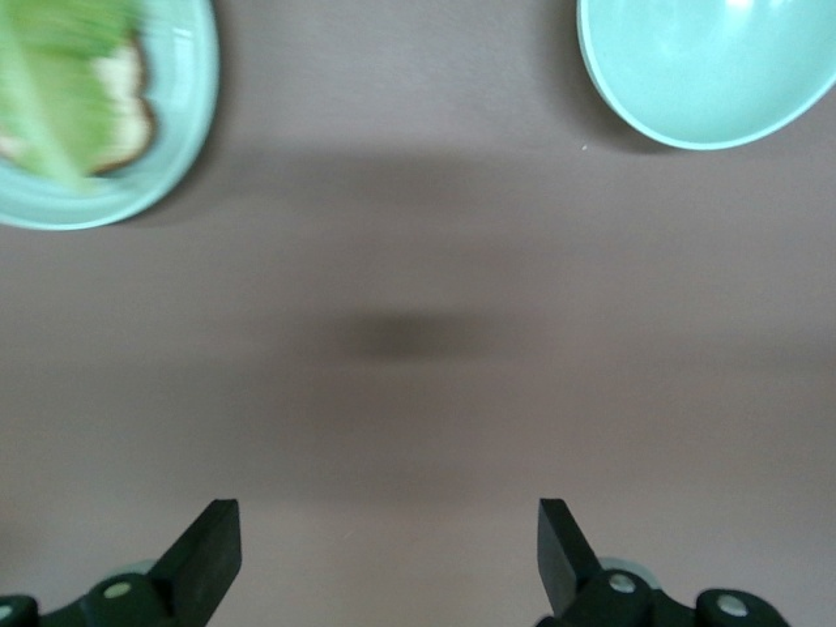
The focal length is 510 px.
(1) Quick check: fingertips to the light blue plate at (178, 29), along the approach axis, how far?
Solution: 11.5 cm
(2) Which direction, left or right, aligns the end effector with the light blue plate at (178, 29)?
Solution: Left
